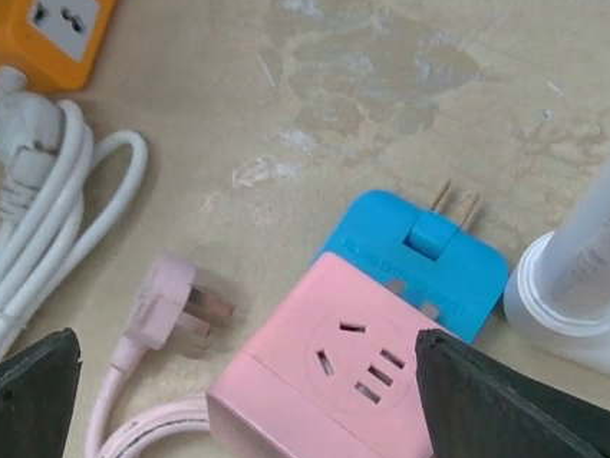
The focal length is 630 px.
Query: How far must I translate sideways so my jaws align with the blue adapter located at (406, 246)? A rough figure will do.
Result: 6 centimeters to the right
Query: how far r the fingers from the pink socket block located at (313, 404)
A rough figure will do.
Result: roughly 3 centimeters
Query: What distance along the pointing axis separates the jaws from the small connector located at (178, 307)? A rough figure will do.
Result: roughly 6 centimeters
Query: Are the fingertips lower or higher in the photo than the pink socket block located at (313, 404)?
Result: higher
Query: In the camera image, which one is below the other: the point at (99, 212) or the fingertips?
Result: the fingertips
